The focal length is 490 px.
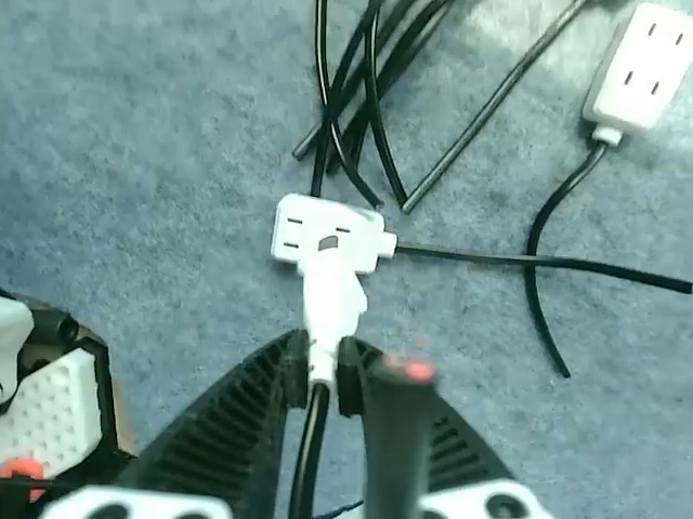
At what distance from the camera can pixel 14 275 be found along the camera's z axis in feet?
0.813

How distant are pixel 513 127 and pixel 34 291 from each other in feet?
0.821

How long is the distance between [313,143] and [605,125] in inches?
5.15

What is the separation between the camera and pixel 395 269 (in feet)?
0.785

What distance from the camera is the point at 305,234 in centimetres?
21.8

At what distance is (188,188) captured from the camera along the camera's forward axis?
23.8 centimetres

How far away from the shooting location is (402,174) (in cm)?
23.3

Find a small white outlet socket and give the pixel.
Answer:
[323, 231]

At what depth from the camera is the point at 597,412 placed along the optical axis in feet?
0.810

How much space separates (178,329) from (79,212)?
0.075 meters

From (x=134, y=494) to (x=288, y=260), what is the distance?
152mm

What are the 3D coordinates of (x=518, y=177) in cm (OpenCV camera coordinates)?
(7.5, -3.9, 23.0)

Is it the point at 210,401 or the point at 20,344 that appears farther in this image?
the point at 20,344

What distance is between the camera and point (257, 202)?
238 millimetres

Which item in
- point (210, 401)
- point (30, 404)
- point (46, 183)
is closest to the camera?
point (210, 401)

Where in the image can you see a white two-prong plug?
(330, 293)

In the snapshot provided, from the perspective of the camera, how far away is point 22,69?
23.3 cm

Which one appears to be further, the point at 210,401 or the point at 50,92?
the point at 50,92

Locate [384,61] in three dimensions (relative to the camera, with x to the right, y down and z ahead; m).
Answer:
(0.012, -0.092, 0.226)
